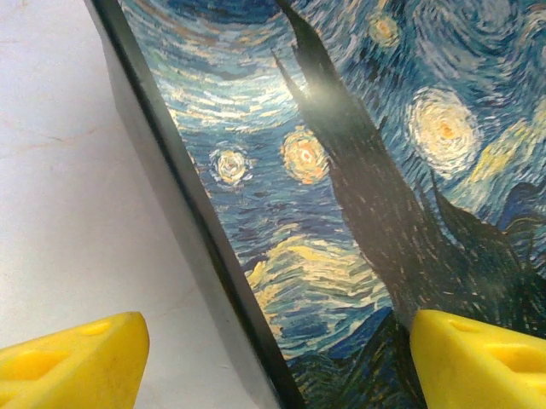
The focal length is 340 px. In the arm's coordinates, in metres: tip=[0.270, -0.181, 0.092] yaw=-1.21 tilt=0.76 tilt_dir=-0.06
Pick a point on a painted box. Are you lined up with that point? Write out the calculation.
Painted box: pixel (341, 169)
Where the gripper would land if lowered vertically: (279, 326)
Offset right in the image ≈ 0.020 m
Offset up in the image ≈ 0.046 m
Image right, in the arm's axes = (cos(yaw), sin(yaw)) = (cos(-1.21), sin(-1.21)) = (0.353, -0.936)
Image up, in the arm's axes = (-sin(yaw), cos(yaw)) = (0.936, 0.353)
Move = offset right × image right + offset up × image up = 0.020 × (0.353, -0.936) + 0.046 × (0.936, 0.353) = (0.050, -0.002) m
New position = tip + move = (0.270, -0.181) + (0.050, -0.002) = (0.320, -0.183) m
Length of the move = √(0.050² + (-0.002)²) = 0.050 m
Lined up (within 0.02 m)? 0.050 ≥ 0.02, so no
